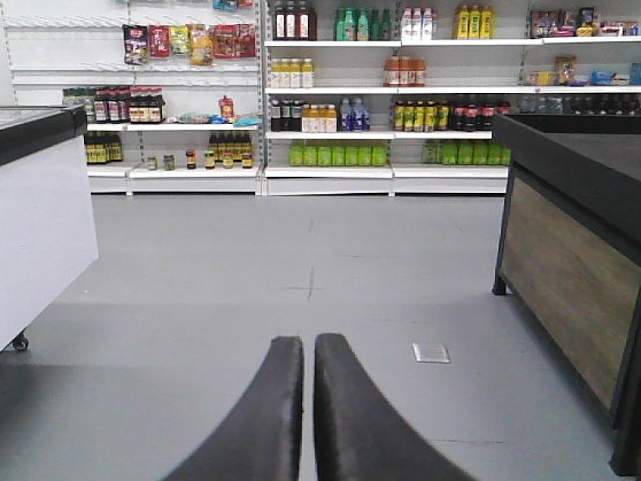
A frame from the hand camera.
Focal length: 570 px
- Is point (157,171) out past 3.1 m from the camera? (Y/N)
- Y
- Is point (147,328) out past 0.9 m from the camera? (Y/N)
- Y
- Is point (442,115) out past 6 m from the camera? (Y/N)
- N
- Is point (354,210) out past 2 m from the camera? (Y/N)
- Y
